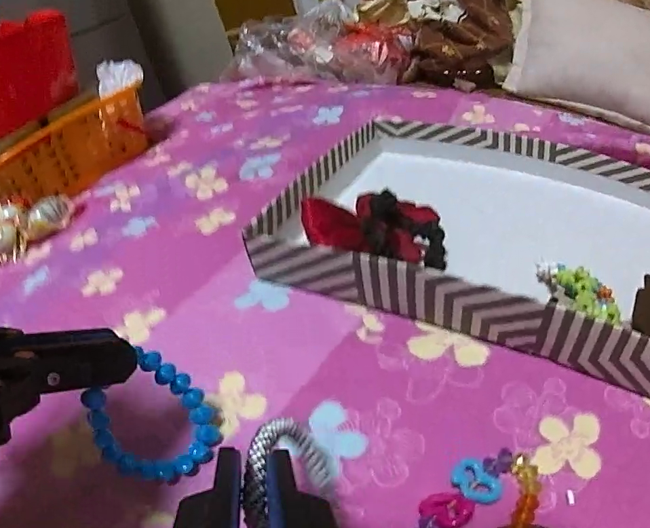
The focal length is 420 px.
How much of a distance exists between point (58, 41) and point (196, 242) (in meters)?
0.46

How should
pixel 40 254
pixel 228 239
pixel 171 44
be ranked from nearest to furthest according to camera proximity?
pixel 228 239 → pixel 40 254 → pixel 171 44

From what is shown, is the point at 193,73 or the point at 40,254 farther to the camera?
the point at 193,73

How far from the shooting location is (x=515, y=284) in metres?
0.24

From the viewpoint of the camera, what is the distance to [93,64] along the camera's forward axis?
1.13 metres

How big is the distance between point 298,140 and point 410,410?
39.9 cm

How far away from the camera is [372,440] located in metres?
0.17

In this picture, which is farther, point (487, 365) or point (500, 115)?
point (500, 115)

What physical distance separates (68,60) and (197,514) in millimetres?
694

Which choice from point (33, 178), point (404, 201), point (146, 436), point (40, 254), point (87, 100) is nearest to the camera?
point (146, 436)

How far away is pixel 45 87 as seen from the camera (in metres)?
0.48

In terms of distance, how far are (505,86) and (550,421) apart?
77.5 cm

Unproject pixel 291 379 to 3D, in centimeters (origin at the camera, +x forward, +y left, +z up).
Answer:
(20.4, 1.7, -5.8)

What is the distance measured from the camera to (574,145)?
372mm

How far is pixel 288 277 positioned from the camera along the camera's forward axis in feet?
0.85

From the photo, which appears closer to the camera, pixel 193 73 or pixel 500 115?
pixel 500 115

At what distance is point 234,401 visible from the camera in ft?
0.65

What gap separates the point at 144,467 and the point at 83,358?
0.208ft

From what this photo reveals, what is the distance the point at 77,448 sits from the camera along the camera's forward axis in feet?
0.59

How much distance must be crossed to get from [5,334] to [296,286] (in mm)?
171

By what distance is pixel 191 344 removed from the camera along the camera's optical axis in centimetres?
23.5

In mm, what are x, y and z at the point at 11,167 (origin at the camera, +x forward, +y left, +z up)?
(440, 411, 159)

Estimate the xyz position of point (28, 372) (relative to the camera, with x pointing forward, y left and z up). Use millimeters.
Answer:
(105, 94, -31)
